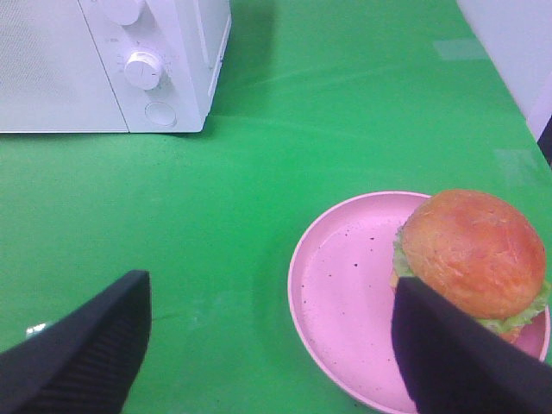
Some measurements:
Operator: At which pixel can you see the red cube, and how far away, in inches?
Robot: Red cube not visible
Operator: Does this frame include the burger? Reply YES or NO.
Robot: YES
Operator: Tell me the distance from the viewpoint to the spot at column 530, row 17.
Robot: Roughly 20.9 inches
Operator: Can you tell how far the pink plate at column 345, row 293 is from the camera?
Robot: Roughly 15.1 inches
